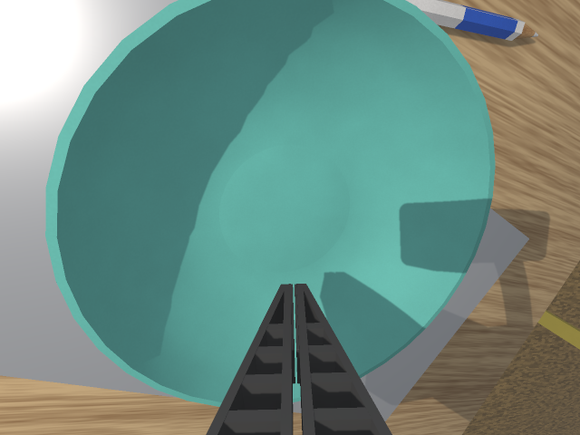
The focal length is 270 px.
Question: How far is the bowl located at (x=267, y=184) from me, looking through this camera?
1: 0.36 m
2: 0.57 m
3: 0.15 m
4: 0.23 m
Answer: 3

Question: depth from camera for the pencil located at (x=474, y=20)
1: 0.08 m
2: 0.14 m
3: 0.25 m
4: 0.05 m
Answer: 2

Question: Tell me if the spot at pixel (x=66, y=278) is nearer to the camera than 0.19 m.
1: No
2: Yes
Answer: 2

